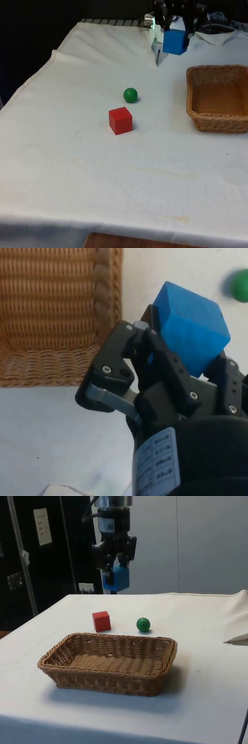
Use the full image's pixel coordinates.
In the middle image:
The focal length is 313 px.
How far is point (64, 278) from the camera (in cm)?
40.2
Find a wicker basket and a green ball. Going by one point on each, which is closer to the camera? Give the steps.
Wicker basket: pixel (43, 362), depth: about 45.4 cm
Green ball: pixel (246, 284), depth: about 40.0 cm
Compare the depths: 40.0 < 45.4
Answer: green ball
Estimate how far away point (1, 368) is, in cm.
43.6
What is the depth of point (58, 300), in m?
0.417
